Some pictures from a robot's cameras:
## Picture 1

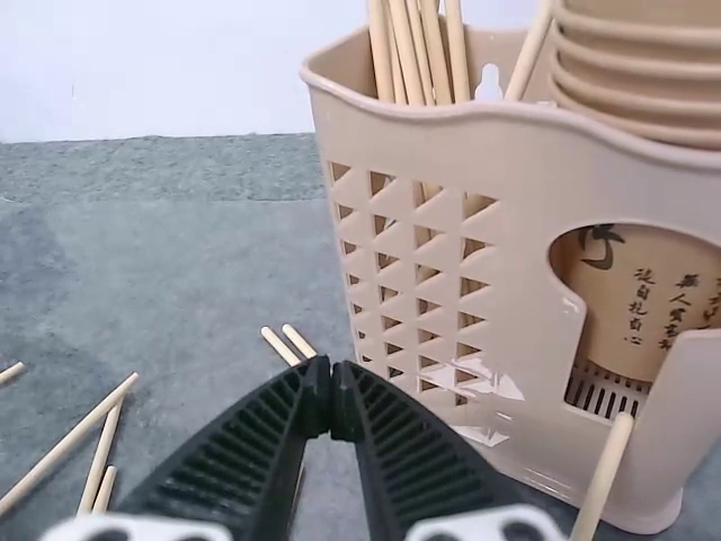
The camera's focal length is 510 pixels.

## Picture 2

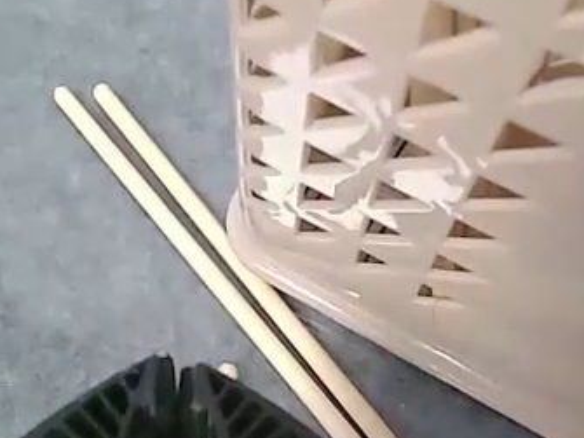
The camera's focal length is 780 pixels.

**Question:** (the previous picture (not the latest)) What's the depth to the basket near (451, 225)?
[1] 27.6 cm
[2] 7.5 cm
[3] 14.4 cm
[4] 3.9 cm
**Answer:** [3]

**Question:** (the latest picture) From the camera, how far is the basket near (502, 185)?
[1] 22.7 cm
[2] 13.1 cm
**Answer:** [2]

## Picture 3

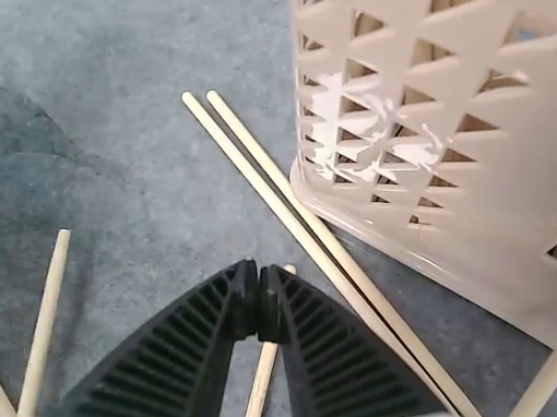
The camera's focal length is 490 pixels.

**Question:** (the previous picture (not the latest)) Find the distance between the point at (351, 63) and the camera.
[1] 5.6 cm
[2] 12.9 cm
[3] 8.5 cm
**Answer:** [2]

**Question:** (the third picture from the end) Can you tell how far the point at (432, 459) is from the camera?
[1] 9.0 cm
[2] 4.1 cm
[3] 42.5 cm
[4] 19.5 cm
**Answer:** [1]

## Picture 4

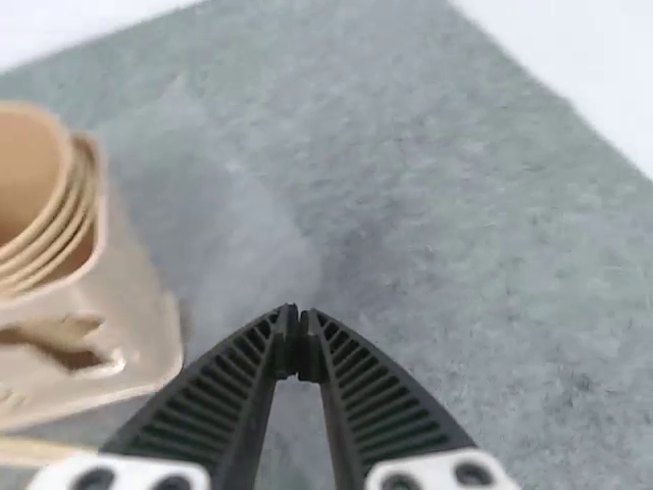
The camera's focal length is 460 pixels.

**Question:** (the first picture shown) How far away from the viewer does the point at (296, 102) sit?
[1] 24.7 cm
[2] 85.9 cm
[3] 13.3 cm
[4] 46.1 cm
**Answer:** [4]

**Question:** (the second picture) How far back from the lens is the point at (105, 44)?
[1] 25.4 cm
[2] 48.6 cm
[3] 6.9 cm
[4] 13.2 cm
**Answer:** [1]

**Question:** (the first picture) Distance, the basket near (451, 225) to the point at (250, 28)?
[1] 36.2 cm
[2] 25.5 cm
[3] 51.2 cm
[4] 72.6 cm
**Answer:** [1]

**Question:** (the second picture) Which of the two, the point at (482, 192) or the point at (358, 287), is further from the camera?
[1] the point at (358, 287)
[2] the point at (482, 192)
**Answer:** [1]

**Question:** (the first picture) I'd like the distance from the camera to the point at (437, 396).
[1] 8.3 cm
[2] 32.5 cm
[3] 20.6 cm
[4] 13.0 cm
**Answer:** [3]

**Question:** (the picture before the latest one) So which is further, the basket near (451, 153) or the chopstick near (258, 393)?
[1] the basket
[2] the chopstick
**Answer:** [2]

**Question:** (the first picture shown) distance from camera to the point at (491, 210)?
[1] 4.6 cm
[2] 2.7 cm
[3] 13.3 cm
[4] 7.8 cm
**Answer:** [3]

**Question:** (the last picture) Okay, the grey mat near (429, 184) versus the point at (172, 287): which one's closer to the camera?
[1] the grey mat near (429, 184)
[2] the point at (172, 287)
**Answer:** [2]

